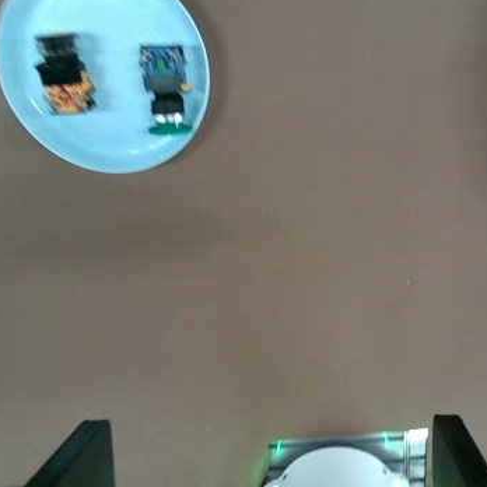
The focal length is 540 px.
Forward gap along the gripper's pointing direction between gripper tips and the switch near [67, 79]? Use cm. Answer in JSON.
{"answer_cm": 31.8}
Looking at this frame, how far are the fingertips from the plate near [111, 3]? Use cm. Answer in JSON.
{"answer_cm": 42.6}
What two moves in the plane perpendicular to the gripper's axis would put the TCP in line with the switch near [67, 79]? Use cm. Answer in JSON. Positive means right and up.
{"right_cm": -20.1, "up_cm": 16.1}
